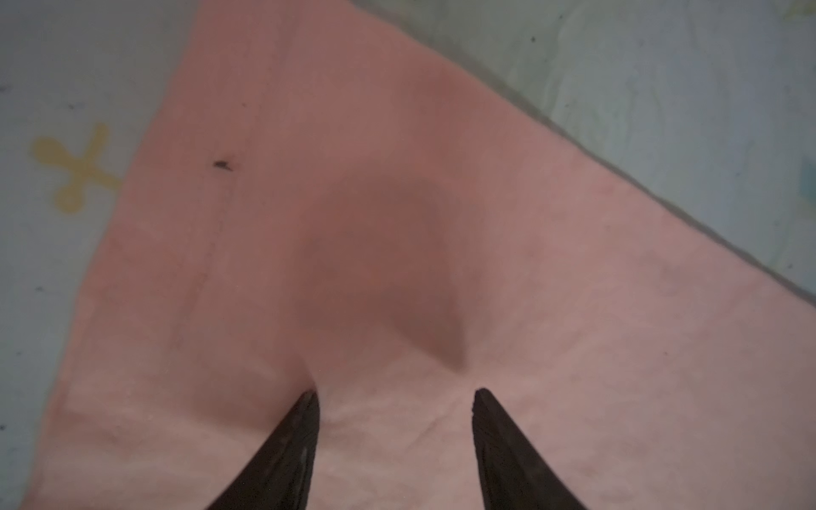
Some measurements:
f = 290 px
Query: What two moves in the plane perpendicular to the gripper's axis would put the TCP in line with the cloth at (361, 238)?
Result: 1.1 centimetres to the left, then 4.8 centimetres up.
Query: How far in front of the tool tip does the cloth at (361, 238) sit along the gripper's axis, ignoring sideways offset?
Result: About 2.2 centimetres.
